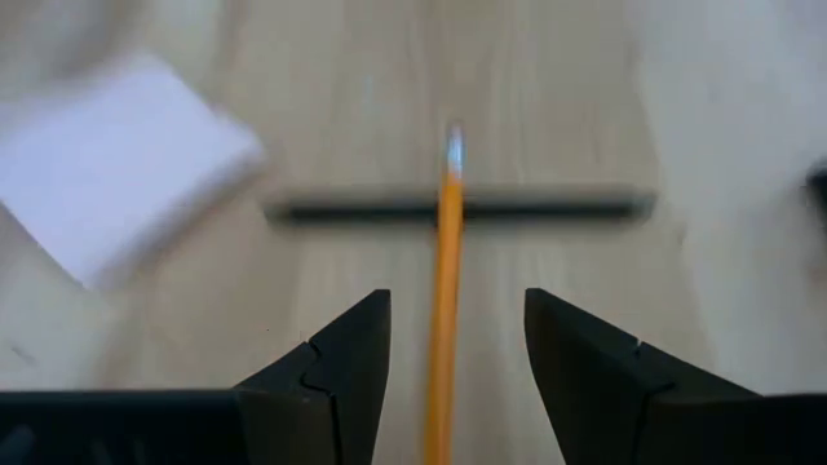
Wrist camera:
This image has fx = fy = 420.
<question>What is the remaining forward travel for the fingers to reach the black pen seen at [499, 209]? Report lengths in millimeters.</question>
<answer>53 mm</answer>
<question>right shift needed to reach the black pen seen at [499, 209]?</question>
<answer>Yes</answer>
